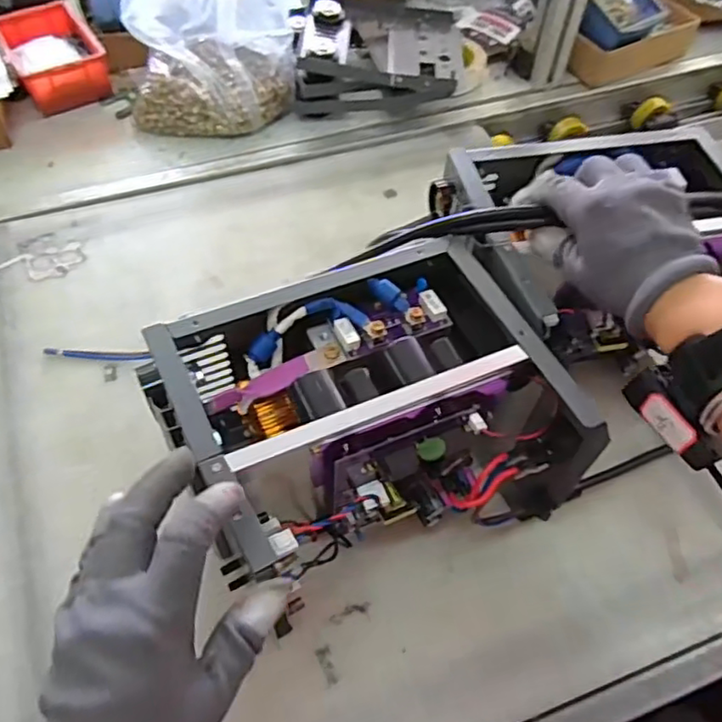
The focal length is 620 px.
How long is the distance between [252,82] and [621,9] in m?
0.46

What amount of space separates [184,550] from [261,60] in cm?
63.9

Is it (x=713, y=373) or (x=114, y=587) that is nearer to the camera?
(x=114, y=587)

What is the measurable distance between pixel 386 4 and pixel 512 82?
0.19 m

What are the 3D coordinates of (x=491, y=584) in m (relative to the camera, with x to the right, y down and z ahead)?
(0.096, 0.167, 0.443)

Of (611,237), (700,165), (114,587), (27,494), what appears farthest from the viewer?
(700,165)

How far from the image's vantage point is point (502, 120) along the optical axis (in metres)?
0.79

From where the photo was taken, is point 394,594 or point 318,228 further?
point 318,228

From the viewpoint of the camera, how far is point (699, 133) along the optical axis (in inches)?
20.84

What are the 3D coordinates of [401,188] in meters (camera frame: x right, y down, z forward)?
(0.044, -0.185, 0.695)

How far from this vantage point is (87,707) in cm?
23.0

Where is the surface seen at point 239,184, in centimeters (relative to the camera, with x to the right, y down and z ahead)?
(-13.4, -18.8, 68.6)

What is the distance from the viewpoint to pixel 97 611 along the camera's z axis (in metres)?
0.26

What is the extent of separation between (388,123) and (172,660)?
0.65m

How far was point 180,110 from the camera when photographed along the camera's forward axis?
0.71m

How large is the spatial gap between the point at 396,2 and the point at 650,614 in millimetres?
759

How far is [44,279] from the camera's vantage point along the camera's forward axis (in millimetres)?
600

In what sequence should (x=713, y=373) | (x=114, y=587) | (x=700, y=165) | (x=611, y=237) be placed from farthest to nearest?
(x=700, y=165) > (x=611, y=237) > (x=713, y=373) > (x=114, y=587)

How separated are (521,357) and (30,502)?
0.39 m

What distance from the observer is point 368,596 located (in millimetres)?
441

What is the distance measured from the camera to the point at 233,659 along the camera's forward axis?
26.2 centimetres

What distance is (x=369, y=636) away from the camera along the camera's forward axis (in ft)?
1.40

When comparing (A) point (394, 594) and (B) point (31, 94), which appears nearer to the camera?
(A) point (394, 594)
